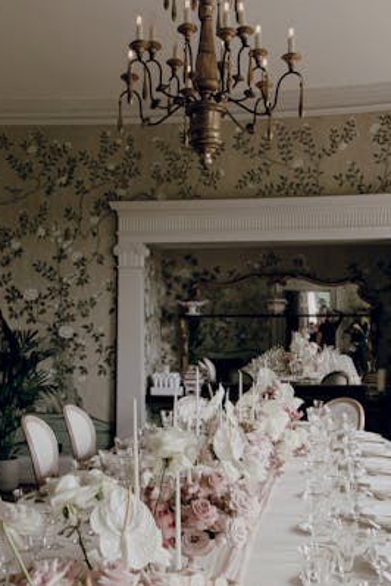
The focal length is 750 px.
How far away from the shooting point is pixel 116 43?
4.86 m

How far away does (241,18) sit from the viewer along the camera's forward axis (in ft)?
8.47

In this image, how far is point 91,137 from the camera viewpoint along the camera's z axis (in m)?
6.10

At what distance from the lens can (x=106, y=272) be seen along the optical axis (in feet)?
19.7

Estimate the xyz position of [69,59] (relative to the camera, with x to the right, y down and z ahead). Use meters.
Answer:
(-0.85, -1.58, 5.14)

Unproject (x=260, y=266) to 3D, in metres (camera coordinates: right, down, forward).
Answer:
(0.58, -0.23, 6.69)

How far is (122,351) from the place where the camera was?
591 cm

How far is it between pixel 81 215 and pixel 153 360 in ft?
4.47

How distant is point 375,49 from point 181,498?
12.7 ft

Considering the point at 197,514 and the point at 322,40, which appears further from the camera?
the point at 322,40

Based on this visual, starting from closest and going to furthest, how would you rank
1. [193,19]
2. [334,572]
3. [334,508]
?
1. [334,572]
2. [334,508]
3. [193,19]

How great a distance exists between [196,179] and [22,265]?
1.57 m

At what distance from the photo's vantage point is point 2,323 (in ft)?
19.1

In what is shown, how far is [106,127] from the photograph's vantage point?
6112 mm

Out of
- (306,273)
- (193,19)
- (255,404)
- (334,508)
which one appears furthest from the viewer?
(306,273)

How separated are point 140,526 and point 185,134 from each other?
1881mm

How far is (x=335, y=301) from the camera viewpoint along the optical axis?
649 centimetres

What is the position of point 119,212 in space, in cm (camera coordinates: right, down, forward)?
(-61, -64, 598)

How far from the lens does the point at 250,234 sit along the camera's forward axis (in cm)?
586

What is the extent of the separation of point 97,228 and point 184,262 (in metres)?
1.03

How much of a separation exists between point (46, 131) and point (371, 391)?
343 cm

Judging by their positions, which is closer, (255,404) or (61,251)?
(255,404)

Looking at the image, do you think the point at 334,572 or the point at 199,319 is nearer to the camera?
the point at 334,572
